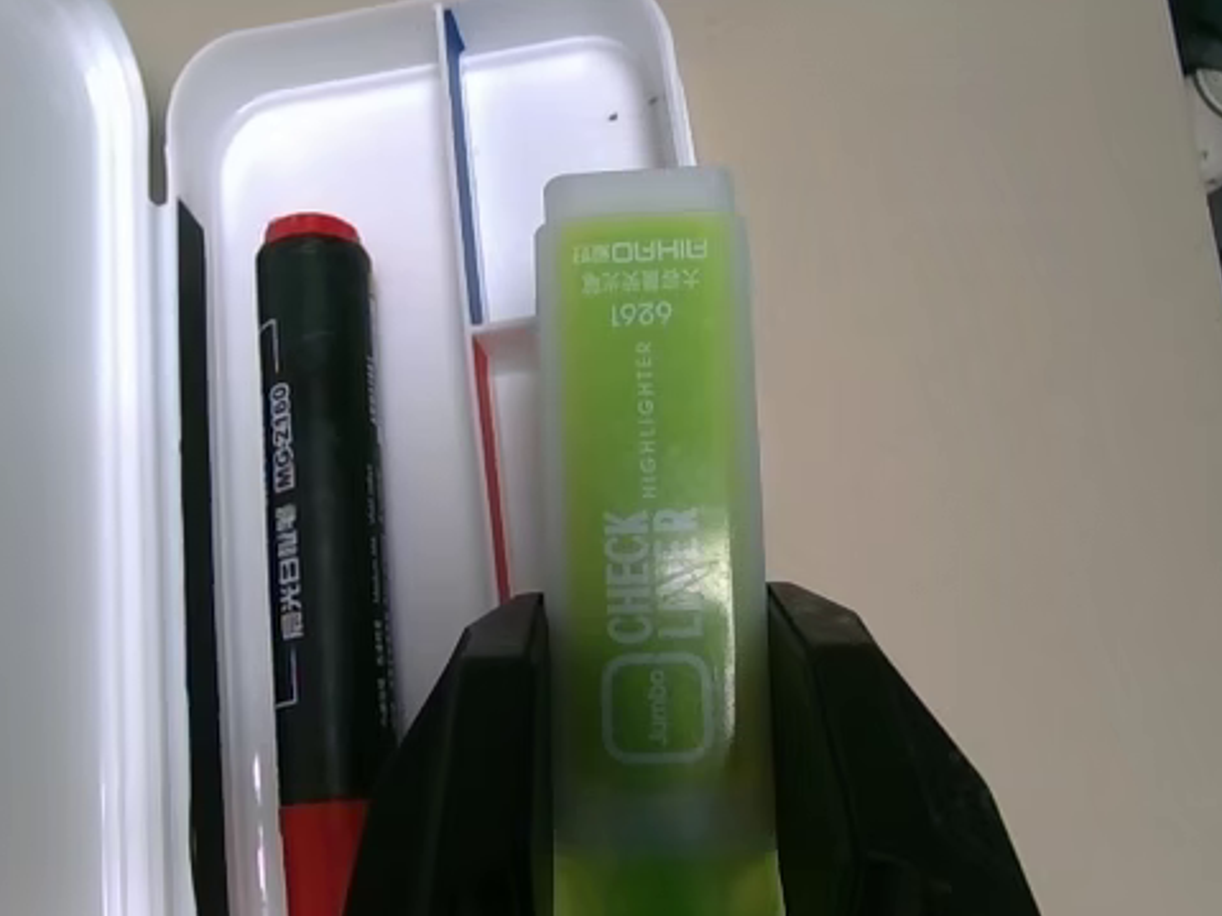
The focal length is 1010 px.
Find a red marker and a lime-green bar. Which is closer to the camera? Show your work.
Red marker: pixel (322, 713), depth: about 14.5 cm
Lime-green bar: pixel (646, 406), depth: about 10.8 cm
Comparison: 10.8 < 14.5
Answer: lime-green bar
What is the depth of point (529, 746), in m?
0.089
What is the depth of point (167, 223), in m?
0.165
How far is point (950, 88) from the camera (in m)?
0.172
